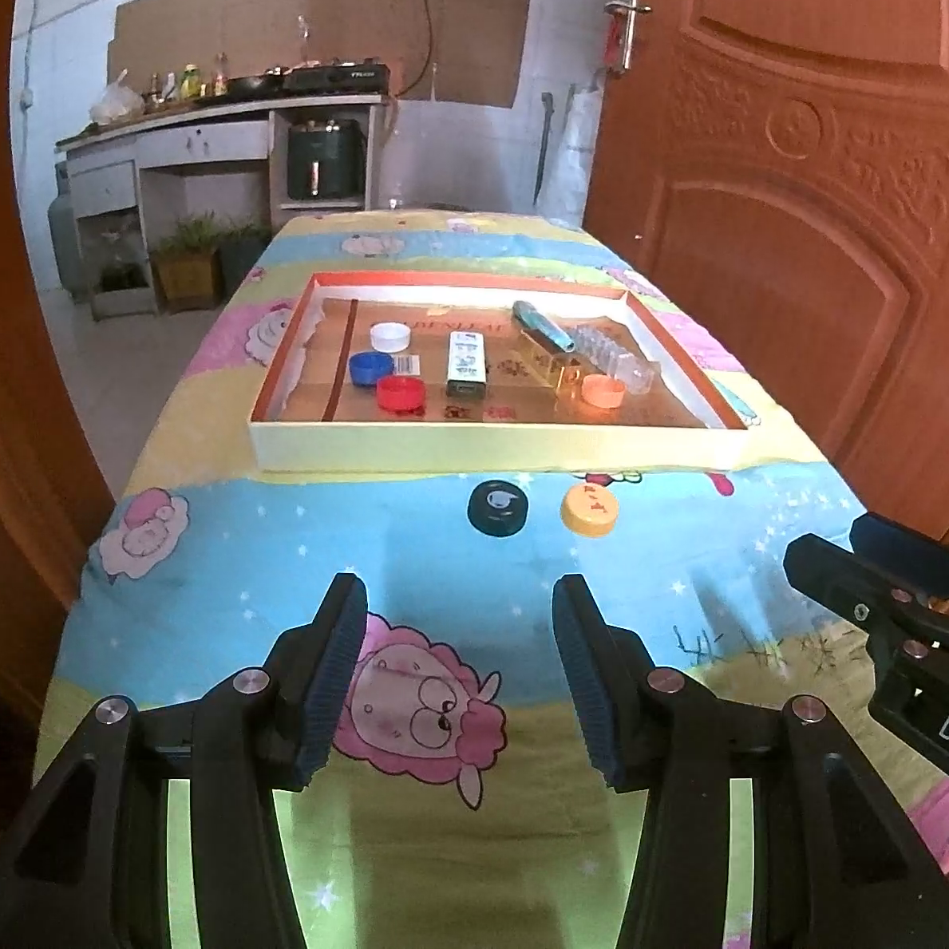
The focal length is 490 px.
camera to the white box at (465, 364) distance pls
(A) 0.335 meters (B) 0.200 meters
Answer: (A) 0.335 meters
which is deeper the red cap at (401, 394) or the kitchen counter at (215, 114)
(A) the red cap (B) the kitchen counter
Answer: (B) the kitchen counter
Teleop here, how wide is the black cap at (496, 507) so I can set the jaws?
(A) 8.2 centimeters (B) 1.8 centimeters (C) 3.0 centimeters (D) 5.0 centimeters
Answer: (C) 3.0 centimeters
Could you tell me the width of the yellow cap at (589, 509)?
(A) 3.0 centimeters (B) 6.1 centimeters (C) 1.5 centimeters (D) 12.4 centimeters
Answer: (A) 3.0 centimeters
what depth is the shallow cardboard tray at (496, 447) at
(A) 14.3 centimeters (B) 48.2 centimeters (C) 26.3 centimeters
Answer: (C) 26.3 centimeters
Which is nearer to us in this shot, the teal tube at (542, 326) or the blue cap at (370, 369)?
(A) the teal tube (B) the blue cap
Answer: (B) the blue cap
